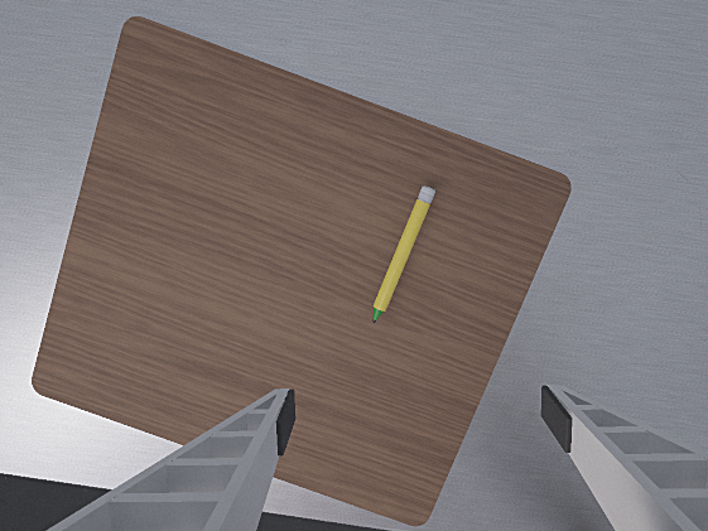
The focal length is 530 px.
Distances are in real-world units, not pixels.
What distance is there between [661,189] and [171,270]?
357mm

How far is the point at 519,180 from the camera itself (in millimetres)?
366

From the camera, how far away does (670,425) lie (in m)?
0.396

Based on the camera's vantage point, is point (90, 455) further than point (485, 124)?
Yes

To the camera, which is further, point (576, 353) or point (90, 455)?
point (90, 455)

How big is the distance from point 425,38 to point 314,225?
149 millimetres

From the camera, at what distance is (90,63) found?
1.219 ft

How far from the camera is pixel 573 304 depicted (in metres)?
0.383

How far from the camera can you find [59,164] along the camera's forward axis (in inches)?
15.21

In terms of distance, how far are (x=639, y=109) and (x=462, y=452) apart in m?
0.281

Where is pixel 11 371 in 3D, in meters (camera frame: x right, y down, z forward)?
(-0.268, 0.083, 0.420)

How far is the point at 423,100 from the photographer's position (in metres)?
0.362

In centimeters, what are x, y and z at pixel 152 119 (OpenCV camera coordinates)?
(-14.2, -10.3, 37.3)

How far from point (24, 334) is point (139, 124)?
18.9cm

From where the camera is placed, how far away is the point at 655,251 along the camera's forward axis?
37.2 cm

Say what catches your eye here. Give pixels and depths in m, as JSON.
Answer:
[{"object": "pen", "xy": [403, 251], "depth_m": 0.370}]

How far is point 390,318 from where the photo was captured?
0.390 m
